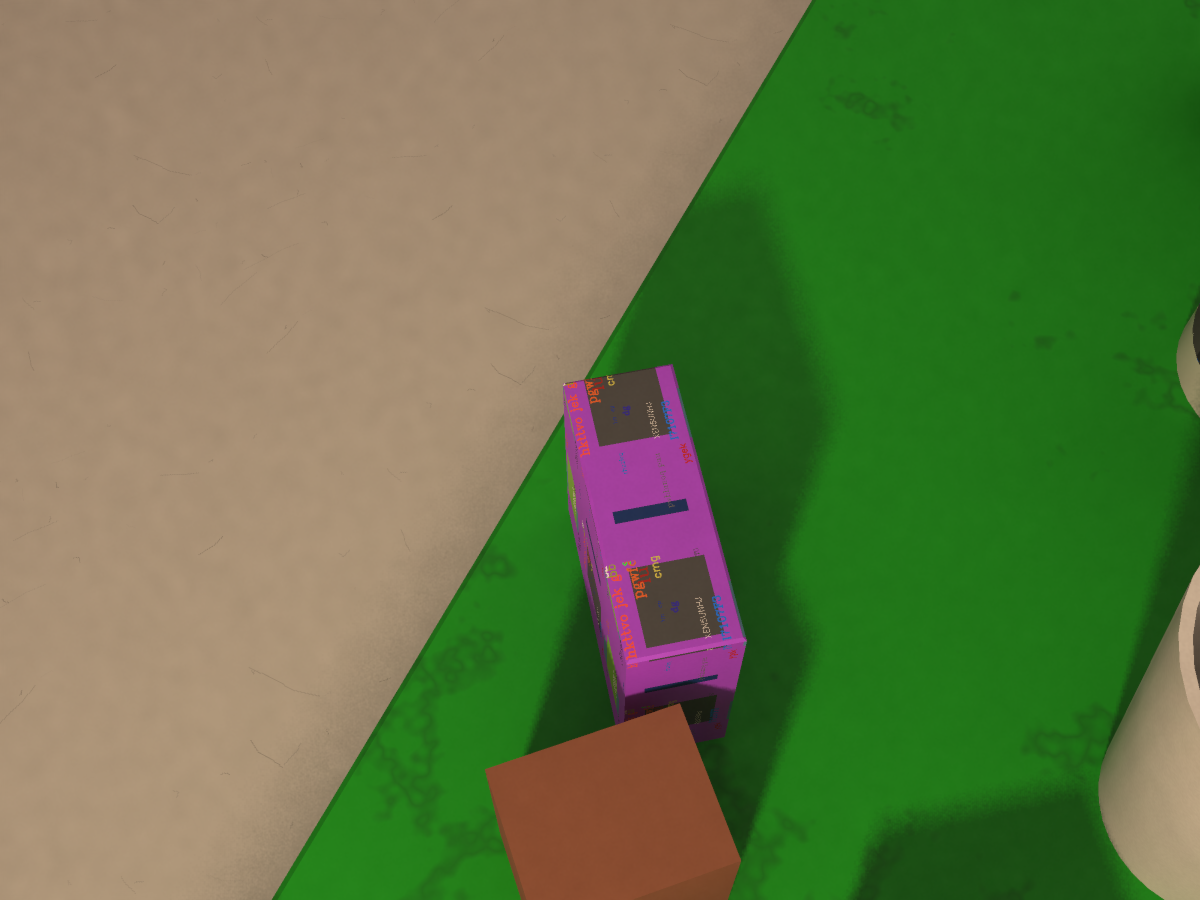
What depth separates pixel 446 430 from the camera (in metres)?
1.293

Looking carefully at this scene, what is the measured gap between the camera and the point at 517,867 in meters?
0.340

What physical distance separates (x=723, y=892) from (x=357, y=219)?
1112 millimetres

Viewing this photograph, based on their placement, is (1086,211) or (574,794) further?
(1086,211)

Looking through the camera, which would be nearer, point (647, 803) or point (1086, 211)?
point (647, 803)

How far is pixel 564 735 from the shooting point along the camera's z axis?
1.362 ft

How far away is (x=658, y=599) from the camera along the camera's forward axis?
354 mm

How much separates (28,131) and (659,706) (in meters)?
1.266

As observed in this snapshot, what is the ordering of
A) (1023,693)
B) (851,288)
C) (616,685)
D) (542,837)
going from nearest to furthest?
(542,837) → (616,685) → (1023,693) → (851,288)

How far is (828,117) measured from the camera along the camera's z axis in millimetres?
519

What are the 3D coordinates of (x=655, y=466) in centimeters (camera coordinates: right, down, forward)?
(1.4, 0.4, 37.1)

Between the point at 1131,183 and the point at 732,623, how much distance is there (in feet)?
0.819

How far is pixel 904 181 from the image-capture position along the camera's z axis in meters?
0.506

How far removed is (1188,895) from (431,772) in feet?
0.648

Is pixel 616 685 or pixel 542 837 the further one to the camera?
pixel 616 685

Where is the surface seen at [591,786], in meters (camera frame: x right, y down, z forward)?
(-0.002, 0.078, 0.348)

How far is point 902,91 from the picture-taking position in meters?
0.525

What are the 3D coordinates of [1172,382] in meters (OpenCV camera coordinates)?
(0.178, -0.021, 0.469)

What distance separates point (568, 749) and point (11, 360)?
1.110 m

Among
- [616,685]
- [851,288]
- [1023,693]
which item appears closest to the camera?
[616,685]

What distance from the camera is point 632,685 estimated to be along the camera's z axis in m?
0.361

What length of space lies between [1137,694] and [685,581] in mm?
114

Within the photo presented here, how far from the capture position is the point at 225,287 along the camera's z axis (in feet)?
4.473
